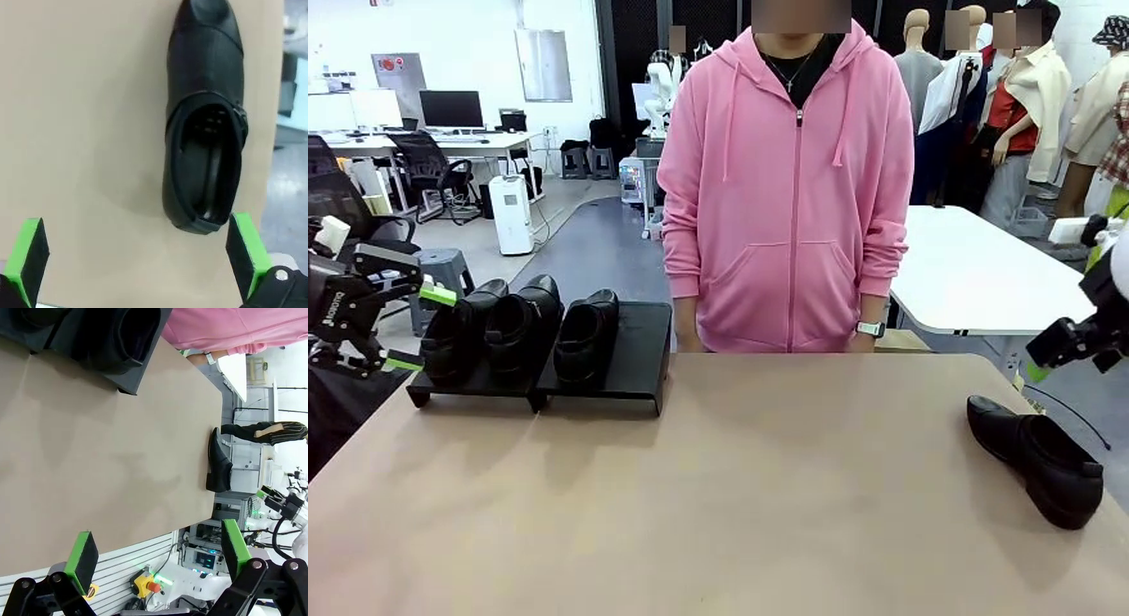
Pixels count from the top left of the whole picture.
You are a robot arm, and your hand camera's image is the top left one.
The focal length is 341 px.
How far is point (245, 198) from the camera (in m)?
0.379
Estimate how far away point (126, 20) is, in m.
0.392
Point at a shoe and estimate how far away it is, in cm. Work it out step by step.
Position in the image: (207, 133)
Opposite edges: (167, 107), (244, 110)
Span in pixels = √((244 - 167)² + (110 - 107)²) = 77 px
Physical span ≈ 7.4 cm
Distance = focal length · physical span / span in pixels = 341 · 7.4 / 77 = 32.8 cm
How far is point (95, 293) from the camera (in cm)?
37.0
